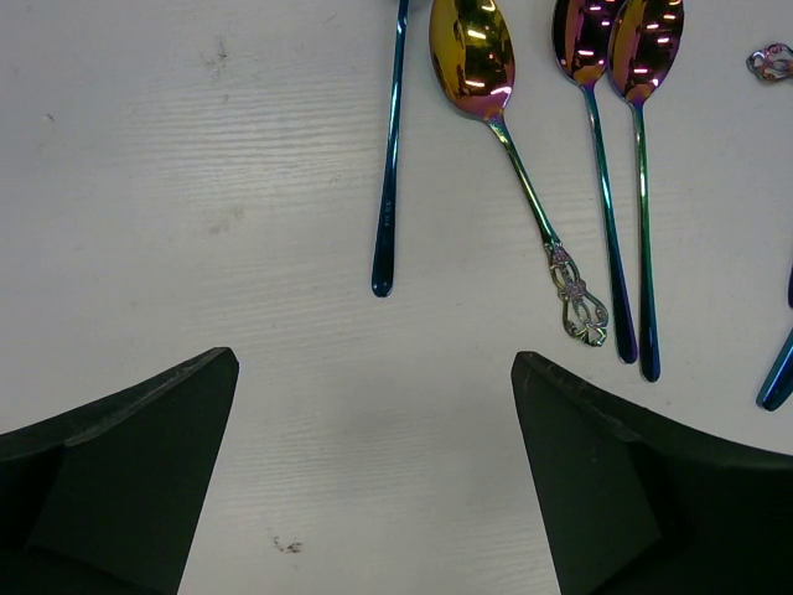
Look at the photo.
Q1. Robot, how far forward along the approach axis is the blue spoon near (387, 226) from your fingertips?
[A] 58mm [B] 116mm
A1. [B]

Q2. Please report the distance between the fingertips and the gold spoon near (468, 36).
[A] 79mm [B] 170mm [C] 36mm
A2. [B]

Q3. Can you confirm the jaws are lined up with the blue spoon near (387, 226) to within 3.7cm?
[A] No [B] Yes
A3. [A]

